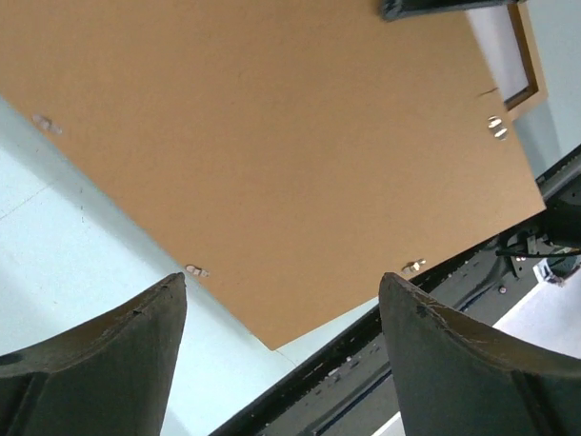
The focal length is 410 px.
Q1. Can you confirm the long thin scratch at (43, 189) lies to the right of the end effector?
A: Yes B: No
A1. B

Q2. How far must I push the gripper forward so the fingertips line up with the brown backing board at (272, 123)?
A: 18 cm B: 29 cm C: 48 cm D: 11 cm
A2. A

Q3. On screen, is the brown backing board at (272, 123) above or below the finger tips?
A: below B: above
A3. B

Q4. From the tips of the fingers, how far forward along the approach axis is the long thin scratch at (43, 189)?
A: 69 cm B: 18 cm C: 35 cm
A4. B

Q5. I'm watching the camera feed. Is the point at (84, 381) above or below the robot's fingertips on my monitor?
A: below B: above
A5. A

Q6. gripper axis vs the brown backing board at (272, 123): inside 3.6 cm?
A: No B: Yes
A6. A

